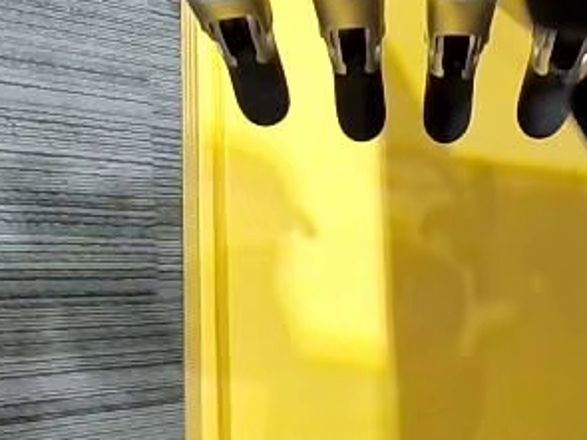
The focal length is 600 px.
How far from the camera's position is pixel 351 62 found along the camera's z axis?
147 mm

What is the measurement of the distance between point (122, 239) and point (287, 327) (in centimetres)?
26.9

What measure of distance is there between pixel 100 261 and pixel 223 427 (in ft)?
0.893

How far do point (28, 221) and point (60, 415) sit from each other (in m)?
0.175

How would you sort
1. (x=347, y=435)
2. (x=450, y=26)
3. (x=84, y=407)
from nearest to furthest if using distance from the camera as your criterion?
1. (x=450, y=26)
2. (x=347, y=435)
3. (x=84, y=407)

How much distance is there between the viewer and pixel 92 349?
0.613 meters

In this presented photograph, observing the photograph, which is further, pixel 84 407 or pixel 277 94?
pixel 84 407

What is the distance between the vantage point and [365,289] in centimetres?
45.1

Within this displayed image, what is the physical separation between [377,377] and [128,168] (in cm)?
33.4

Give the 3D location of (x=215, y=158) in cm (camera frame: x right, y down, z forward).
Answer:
(-5.0, -4.1, 44.0)

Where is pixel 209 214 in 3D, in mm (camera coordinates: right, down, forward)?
(-53, -3, 433)

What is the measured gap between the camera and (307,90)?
18.44 inches

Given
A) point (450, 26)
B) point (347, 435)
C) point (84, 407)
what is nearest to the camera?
point (450, 26)

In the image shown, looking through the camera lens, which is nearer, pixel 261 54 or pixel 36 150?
pixel 261 54

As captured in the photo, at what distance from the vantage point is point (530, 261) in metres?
0.513

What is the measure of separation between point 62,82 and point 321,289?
0.333 meters

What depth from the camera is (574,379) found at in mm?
511

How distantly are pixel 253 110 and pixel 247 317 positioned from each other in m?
0.285

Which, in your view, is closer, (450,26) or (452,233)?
(450,26)

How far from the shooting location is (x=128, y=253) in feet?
2.107

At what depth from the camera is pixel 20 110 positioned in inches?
23.86

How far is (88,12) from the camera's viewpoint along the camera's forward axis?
0.645 m

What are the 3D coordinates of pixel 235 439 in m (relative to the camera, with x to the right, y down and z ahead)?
(-0.038, 0.147, 0.413)
